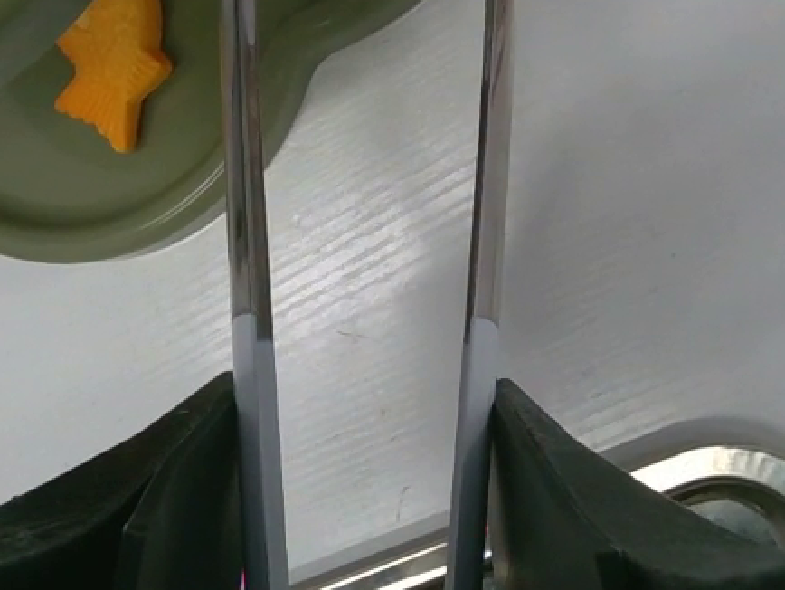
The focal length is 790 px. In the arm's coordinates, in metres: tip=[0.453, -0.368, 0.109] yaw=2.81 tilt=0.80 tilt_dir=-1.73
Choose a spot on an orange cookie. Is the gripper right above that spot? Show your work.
Orange cookie: pixel (113, 42)
Going straight down, the gripper lands at: (438, 322)
Gap right in the picture ≈ -0.093 m
Gap up in the picture ≈ 0.083 m
Picture right, in the arm's axes = (cos(yaw), sin(yaw)) = (cos(2.81), sin(2.81)) = (-0.946, 0.326)
Picture up, in the arm's axes = (-sin(yaw), cos(yaw)) = (-0.326, -0.946)
Move = gap right · picture right + gap up · picture up = -0.093 · (-0.946, 0.326) + 0.083 · (-0.326, -0.946) = (0.061, -0.109) m
New position = tip + move = (0.453, -0.368) + (0.061, -0.109) = (0.514, -0.477) m
Distance to move = √(0.061² + (-0.109)²) = 0.125 m
Lined up (within 0.02 m)? 0.125 ≥ 0.02, so no
